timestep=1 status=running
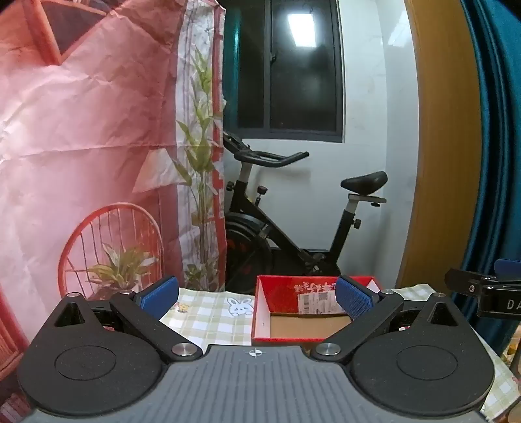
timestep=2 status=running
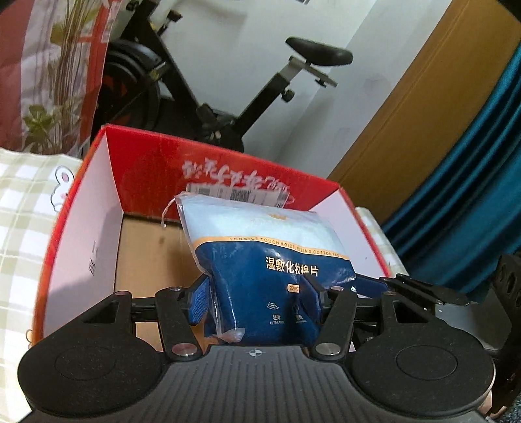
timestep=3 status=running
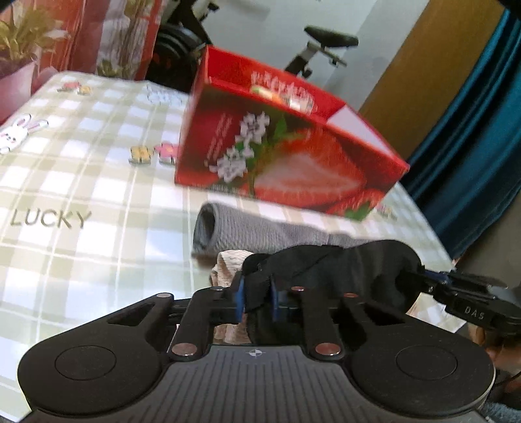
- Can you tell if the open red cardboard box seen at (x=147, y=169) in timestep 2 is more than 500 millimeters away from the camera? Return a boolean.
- false
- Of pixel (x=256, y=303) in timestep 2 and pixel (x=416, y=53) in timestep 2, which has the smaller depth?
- Between pixel (x=416, y=53) in timestep 2 and pixel (x=256, y=303) in timestep 2, the nearer to the camera turns out to be pixel (x=256, y=303) in timestep 2.
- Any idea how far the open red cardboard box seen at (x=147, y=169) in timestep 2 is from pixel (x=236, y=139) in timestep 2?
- Between the open red cardboard box seen at (x=147, y=169) in timestep 2 and pixel (x=236, y=139) in timestep 2, the distance is 773 millimeters.
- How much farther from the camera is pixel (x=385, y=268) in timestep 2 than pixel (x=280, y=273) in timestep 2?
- Subtracting the depth of pixel (x=280, y=273) in timestep 2 from that of pixel (x=385, y=268) in timestep 2 gives 85 millimeters.
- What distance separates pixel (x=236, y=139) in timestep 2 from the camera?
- The distance between the camera and pixel (x=236, y=139) in timestep 2 comes out to 958 millimeters.
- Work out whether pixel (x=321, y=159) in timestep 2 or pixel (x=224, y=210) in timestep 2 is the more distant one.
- Measured from the camera, the farther of pixel (x=321, y=159) in timestep 2 and pixel (x=224, y=210) in timestep 2 is pixel (x=321, y=159) in timestep 2.
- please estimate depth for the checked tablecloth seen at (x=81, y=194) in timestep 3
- The checked tablecloth seen at (x=81, y=194) in timestep 3 sits 203 millimeters from the camera.
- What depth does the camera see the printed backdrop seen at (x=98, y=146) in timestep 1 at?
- The printed backdrop seen at (x=98, y=146) in timestep 1 is at a depth of 452 millimeters.
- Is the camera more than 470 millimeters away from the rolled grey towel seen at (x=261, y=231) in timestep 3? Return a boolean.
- false
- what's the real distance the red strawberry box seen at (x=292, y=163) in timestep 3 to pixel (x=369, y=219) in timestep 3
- The vector from the red strawberry box seen at (x=292, y=163) in timestep 3 to pixel (x=369, y=219) in timestep 3 has a length of 224 millimeters.
